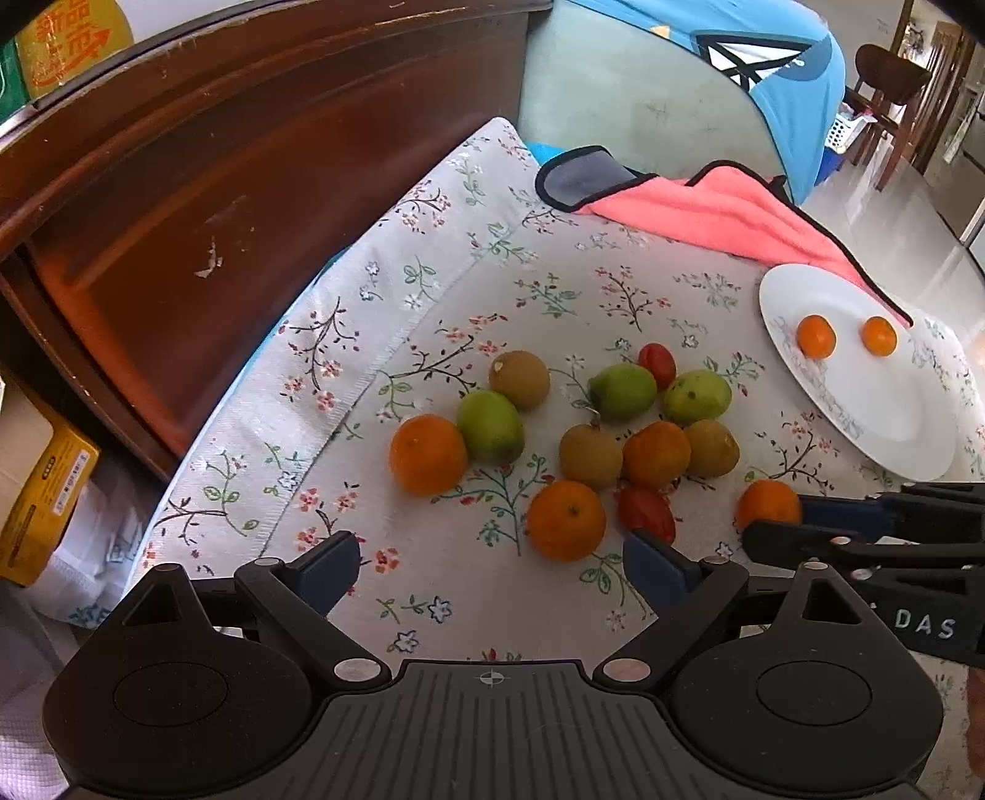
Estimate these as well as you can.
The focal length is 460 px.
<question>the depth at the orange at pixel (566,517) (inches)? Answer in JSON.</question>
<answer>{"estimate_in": 6.8}</answer>
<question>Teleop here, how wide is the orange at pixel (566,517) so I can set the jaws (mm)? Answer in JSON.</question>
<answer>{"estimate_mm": 31}</answer>
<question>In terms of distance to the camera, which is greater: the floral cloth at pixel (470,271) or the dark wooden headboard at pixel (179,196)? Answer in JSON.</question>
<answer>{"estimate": "floral cloth"}</answer>
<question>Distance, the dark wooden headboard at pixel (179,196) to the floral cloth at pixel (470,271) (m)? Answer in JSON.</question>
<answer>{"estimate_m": 0.187}</answer>
